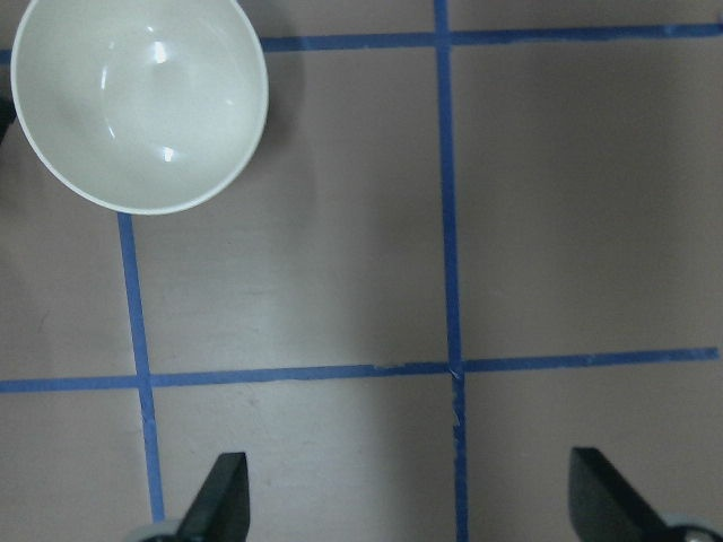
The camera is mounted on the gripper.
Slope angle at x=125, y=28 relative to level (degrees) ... 59
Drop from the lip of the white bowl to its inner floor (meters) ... 0.068
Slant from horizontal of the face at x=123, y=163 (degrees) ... 61
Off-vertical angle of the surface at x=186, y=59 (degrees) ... 81
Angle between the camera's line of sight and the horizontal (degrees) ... 83
